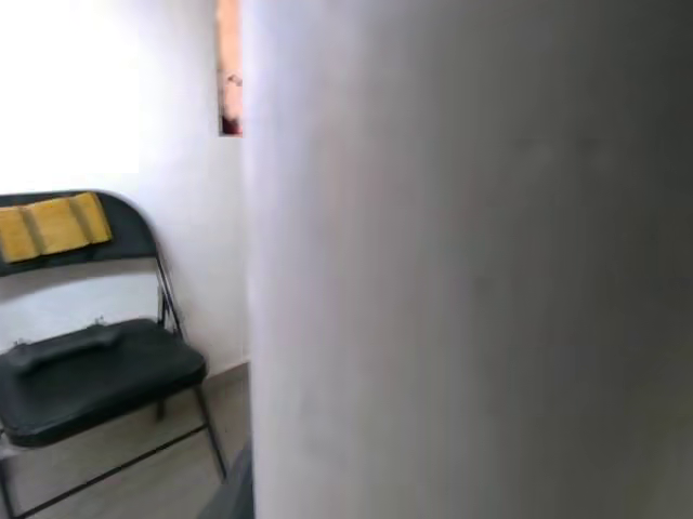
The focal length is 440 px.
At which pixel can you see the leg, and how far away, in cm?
[465, 261], 3.6 cm

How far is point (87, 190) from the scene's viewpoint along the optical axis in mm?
981

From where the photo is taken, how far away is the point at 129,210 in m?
1.04

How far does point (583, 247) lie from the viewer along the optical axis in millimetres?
34

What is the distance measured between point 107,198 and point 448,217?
3.672ft

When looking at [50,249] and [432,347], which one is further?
[50,249]

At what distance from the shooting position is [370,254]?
39 mm

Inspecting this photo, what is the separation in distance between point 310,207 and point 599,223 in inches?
0.99

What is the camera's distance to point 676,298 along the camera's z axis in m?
0.04

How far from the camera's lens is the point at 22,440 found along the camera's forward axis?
0.76 m

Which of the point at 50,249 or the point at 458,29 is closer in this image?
the point at 458,29

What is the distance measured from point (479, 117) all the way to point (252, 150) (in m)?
0.02

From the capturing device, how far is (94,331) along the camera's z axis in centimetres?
94.2

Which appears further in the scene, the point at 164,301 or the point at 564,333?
the point at 164,301

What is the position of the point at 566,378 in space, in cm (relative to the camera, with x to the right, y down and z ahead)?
(1.9, 1.1, 3.7)

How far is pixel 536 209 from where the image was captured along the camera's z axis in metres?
0.03

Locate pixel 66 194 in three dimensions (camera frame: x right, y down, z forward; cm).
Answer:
(-61.1, -13.2, 95.7)

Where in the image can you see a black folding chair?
(87, 368)
